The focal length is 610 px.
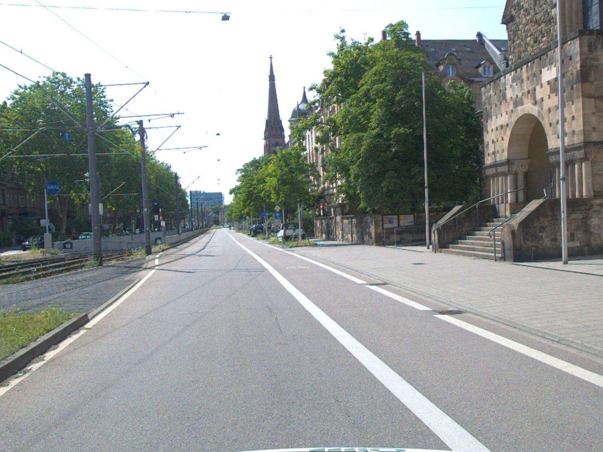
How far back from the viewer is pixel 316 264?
2275 cm

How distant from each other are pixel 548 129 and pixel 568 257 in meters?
5.90

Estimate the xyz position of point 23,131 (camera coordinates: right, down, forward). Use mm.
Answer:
(-33454, -10841, 74515)

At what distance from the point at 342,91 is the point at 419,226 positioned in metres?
12.9

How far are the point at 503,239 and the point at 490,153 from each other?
7270 millimetres

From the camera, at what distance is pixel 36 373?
6735 millimetres

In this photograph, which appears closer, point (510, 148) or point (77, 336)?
point (77, 336)

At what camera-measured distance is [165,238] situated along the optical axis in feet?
158

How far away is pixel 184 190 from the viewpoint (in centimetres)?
6600

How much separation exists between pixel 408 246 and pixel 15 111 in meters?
61.6

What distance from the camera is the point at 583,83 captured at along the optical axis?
18896 millimetres

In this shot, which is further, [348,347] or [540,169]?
[540,169]

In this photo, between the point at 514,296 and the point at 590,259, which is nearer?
the point at 514,296

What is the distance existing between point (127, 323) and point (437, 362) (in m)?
5.39

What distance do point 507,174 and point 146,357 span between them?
20.5 meters

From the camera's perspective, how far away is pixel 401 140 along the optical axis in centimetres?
3220

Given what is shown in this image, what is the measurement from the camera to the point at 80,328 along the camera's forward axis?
9551 mm

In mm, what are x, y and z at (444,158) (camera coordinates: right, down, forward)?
(8218, -3690, 34774)

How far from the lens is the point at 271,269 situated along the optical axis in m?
20.4

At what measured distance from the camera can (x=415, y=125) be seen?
106ft

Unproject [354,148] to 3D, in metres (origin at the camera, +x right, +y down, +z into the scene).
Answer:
(2.96, -4.12, 33.81)

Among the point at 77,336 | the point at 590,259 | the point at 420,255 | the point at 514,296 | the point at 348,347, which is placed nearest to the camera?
the point at 348,347

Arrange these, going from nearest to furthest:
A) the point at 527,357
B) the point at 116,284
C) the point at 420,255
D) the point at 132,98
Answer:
the point at 527,357 < the point at 116,284 < the point at 420,255 < the point at 132,98
